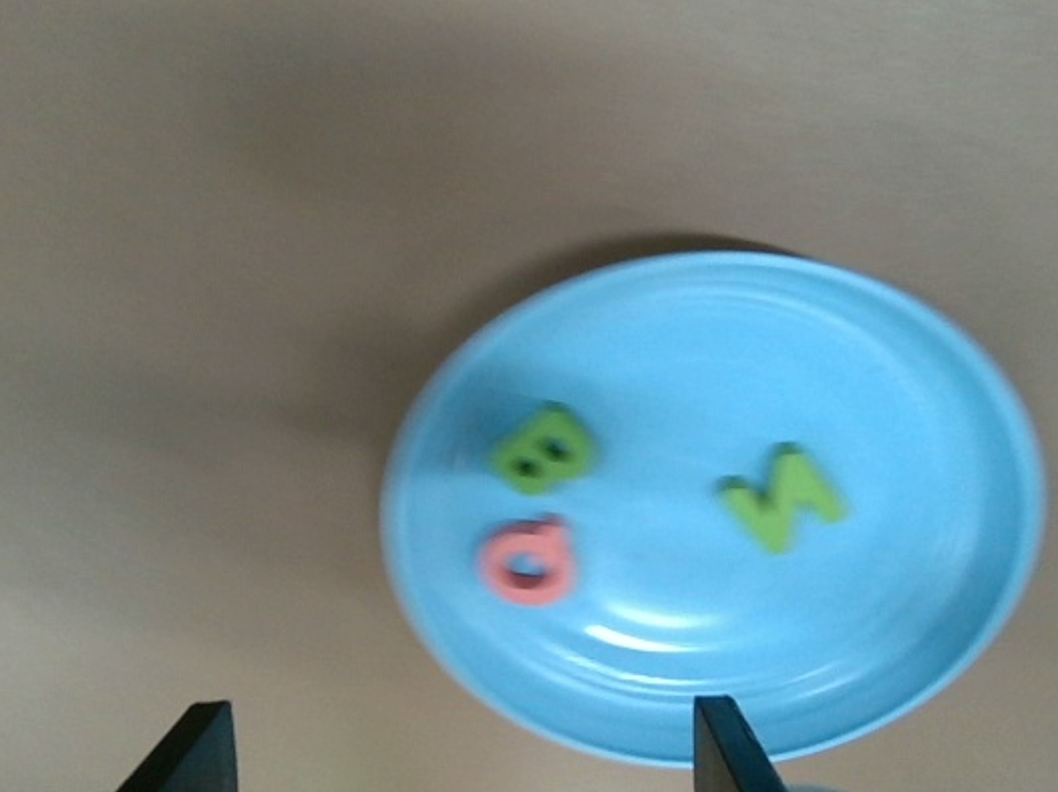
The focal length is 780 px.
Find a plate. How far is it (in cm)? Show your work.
Position in the image: (914, 467)
Opposite edges: (383, 530), (1044, 485)
Size in pixels = √((1044 - 383)² + (530 - 485)²) = 663 px
Actual size ≈ 19.7 cm
Depth = focal length × actual size / size in pixels = 780 × 19.7 / 663 = 23.2 cm
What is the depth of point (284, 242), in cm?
23.6
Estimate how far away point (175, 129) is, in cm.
22.3
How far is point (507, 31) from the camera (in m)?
0.202
